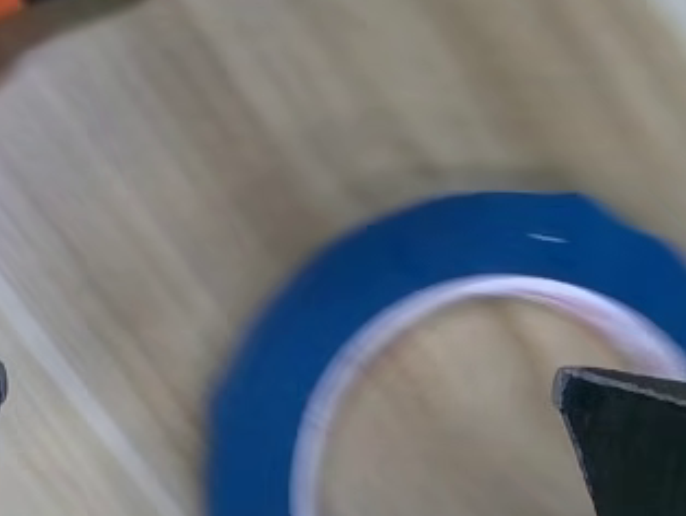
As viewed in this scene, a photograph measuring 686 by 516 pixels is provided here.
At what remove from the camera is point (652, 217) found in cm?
17.3

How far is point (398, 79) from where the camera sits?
0.165m

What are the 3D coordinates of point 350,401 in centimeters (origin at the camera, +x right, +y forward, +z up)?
(0.1, 16.0, -2.6)

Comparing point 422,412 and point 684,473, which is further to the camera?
point 422,412

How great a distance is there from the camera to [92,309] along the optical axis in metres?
0.151

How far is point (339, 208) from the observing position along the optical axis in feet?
0.527

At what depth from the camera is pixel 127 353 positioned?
15.1 cm

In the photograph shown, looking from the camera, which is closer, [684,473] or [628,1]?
[684,473]

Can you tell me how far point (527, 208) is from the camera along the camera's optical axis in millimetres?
168

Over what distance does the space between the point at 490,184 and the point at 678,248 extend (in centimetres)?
3.8

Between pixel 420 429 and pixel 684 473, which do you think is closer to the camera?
pixel 684 473

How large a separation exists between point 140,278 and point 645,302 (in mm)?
94

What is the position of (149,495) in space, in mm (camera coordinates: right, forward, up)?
(-35, 151, -43)

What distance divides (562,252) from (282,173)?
2.14 inches

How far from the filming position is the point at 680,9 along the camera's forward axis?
178mm

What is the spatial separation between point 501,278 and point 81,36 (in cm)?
8.9

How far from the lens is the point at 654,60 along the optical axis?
0.578 ft

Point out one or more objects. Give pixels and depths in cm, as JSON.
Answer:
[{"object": "blue tape", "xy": [488, 471], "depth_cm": 16.3}]
